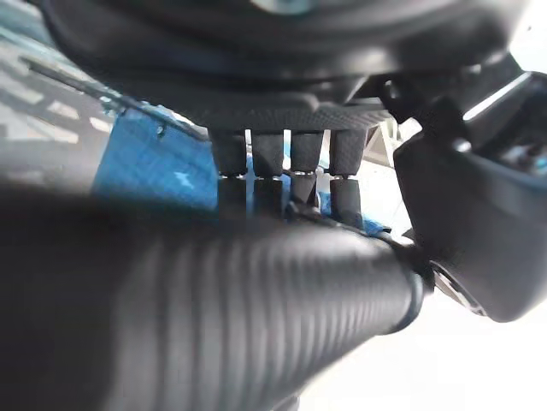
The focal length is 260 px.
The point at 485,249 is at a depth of 6.5 cm.
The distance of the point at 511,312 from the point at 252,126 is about 9.0 cm.
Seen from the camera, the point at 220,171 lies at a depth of 13.2 cm.
